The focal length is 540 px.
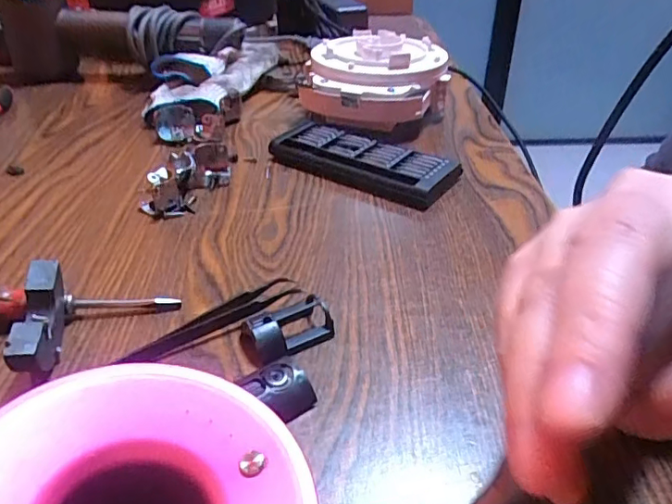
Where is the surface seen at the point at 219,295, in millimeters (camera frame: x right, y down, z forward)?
(-71, 26, 328)

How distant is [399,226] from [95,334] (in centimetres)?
21.4

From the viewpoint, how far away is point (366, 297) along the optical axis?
328 millimetres

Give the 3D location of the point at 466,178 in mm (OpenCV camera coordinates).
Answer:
(107, -61, 445)

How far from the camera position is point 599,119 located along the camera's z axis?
2.335 m

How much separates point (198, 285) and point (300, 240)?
3.20 inches

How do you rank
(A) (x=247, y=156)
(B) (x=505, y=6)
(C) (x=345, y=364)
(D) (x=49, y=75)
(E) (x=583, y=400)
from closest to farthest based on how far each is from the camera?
(E) (x=583, y=400) → (C) (x=345, y=364) → (A) (x=247, y=156) → (D) (x=49, y=75) → (B) (x=505, y=6)

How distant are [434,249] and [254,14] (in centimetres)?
69.9

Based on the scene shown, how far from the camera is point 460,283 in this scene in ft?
1.112

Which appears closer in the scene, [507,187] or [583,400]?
[583,400]

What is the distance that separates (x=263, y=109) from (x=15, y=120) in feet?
0.813

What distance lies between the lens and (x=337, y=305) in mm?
321

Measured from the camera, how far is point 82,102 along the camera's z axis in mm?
582

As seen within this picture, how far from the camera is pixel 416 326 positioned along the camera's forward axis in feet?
1.004

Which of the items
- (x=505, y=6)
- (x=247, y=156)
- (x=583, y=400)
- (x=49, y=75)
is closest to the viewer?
(x=583, y=400)

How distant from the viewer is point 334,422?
0.258m

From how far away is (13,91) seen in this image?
0.601 m

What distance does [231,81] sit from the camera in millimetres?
570

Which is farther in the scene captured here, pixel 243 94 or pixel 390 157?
pixel 243 94

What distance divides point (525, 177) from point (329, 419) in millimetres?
287

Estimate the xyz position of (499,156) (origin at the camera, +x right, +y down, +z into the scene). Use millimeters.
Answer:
(146, -86, 482)

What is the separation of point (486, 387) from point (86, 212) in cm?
31.2

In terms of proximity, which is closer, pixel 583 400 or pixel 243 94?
pixel 583 400
